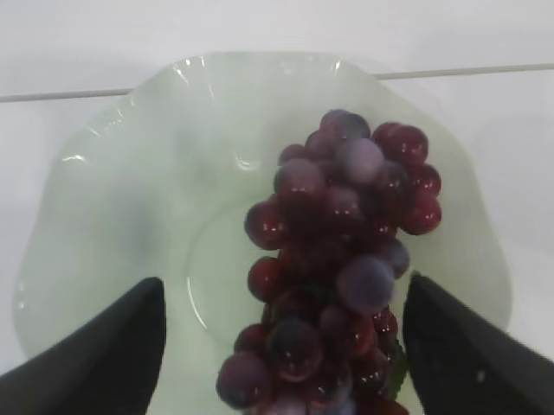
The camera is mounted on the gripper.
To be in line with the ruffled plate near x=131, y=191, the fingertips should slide 3.1 inches left.
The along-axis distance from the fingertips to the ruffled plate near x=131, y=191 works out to 4.3 inches.
